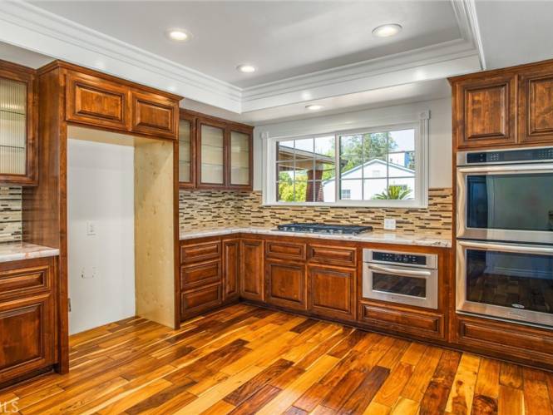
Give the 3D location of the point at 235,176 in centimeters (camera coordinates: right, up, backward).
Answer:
(-54, 40, -468)

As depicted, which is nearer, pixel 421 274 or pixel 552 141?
pixel 552 141

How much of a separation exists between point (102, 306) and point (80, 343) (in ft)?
1.52

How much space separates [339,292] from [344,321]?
11.8 inches

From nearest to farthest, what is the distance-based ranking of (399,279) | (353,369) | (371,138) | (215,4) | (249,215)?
(215,4) → (353,369) → (399,279) → (371,138) → (249,215)

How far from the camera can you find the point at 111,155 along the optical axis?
3.56m

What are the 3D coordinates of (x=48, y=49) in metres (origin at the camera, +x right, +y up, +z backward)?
(-1.58, 1.10, -2.44)

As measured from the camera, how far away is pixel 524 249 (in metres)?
2.73

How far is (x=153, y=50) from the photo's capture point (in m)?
3.00

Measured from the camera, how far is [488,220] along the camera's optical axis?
2875 millimetres

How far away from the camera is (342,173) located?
171 inches

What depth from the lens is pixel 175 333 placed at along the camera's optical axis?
3.35 meters

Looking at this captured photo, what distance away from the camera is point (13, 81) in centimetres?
257

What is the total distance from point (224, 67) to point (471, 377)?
3258mm

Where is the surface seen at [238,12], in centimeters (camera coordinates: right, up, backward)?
(-26, 131, -241)

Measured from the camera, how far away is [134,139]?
3.39m

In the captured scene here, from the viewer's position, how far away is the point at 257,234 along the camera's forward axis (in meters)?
4.17

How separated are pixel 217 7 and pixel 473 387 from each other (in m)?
3.06

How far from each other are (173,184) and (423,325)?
261cm

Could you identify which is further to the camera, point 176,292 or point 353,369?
point 176,292

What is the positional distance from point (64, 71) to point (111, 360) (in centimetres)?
221

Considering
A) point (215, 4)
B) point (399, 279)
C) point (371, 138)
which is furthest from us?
point (371, 138)

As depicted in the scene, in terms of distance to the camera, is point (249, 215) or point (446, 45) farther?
point (249, 215)
